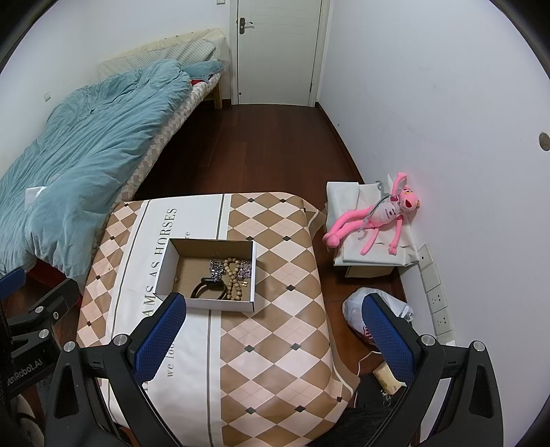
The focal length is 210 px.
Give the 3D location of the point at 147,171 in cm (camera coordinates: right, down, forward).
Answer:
(-49.6, -24.9, 71.0)

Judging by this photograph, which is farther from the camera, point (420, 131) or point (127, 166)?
point (420, 131)

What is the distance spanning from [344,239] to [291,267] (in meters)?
0.423

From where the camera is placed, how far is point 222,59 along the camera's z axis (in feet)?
4.848

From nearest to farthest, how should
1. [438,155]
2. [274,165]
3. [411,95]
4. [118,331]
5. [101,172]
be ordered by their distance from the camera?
[118,331] < [101,172] < [438,155] < [411,95] < [274,165]

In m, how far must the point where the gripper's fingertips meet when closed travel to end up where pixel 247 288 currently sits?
0.300

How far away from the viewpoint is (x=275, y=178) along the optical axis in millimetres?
1301

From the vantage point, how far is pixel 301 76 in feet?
5.846

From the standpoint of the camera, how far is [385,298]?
2.274 ft

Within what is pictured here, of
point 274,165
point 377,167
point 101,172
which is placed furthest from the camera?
point 274,165

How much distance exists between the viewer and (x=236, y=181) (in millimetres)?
1274

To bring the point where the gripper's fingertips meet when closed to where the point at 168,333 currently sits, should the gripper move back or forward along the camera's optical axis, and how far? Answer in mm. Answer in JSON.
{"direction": "back", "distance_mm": 44}

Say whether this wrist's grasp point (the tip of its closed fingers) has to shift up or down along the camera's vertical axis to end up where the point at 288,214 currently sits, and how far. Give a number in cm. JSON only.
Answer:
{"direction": "up", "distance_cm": 8.5}

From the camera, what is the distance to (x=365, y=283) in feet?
2.935

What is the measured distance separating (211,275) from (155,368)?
369mm

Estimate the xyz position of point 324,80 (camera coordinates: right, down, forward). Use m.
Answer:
(0.525, -1.566, 1.716)

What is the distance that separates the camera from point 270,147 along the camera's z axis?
4.962 ft

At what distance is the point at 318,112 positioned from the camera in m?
2.034

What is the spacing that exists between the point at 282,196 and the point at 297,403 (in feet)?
1.615

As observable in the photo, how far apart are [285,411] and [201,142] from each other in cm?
174.5

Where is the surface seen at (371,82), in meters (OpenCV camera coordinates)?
(0.575, -0.888, 0.905)

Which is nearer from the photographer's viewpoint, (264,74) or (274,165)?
(274,165)

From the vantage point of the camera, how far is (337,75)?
138.9 cm

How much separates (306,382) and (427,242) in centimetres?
67.8

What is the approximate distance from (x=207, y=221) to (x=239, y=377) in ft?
1.193

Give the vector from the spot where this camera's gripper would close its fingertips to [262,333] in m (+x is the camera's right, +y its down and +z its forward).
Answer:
(-0.022, 0.148, 0.236)
